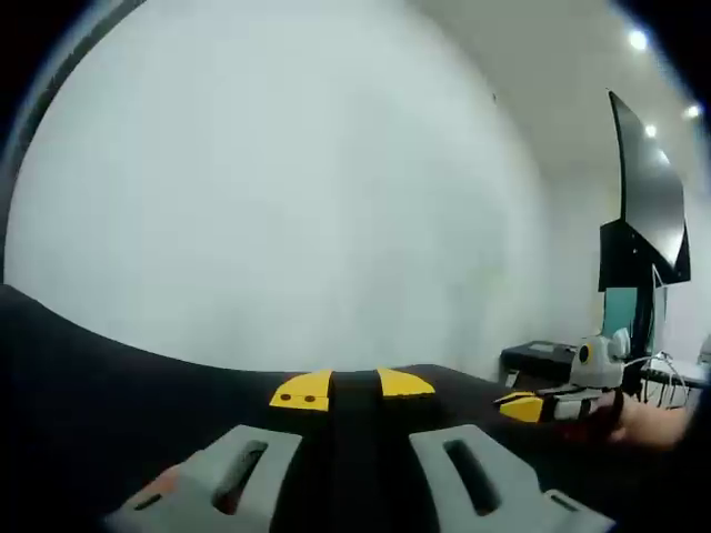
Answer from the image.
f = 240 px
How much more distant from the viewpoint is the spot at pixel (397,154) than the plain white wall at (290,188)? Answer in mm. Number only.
156

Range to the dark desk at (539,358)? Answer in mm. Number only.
944

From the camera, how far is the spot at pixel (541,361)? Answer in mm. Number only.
924

